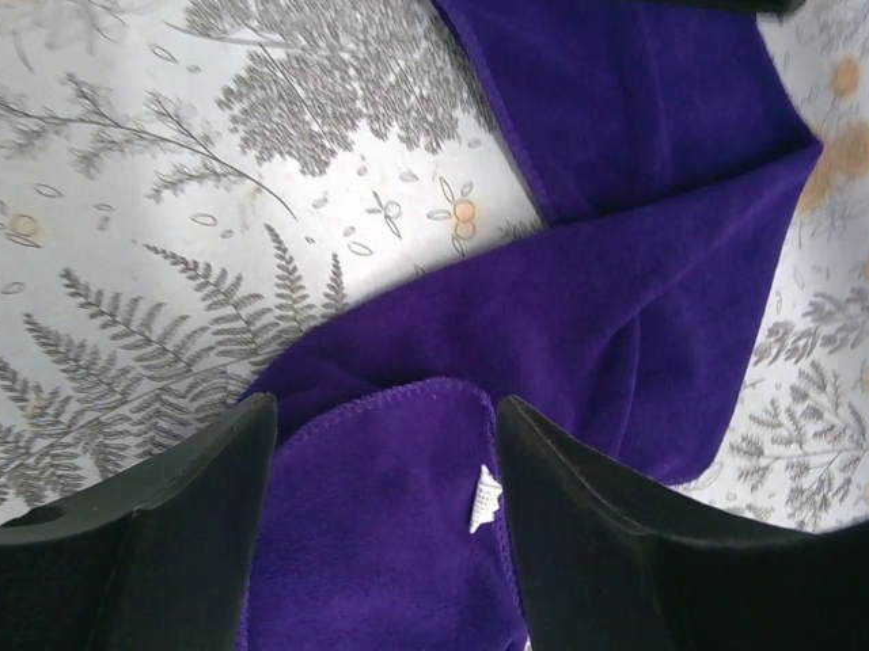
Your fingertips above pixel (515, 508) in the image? yes
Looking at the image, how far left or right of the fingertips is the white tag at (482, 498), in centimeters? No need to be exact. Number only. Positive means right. 4
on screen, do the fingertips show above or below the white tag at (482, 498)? above
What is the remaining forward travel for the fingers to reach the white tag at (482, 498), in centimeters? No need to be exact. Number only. 2
